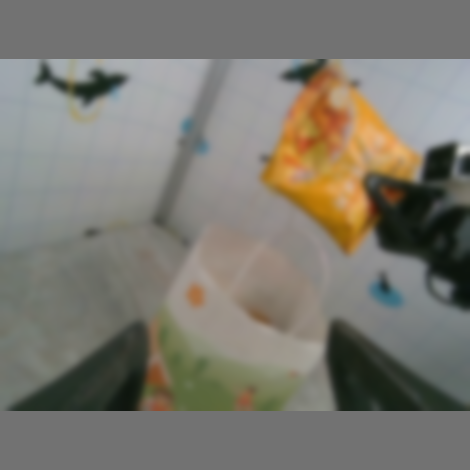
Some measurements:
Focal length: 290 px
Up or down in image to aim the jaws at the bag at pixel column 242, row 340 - down
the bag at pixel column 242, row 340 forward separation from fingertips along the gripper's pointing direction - 14 cm
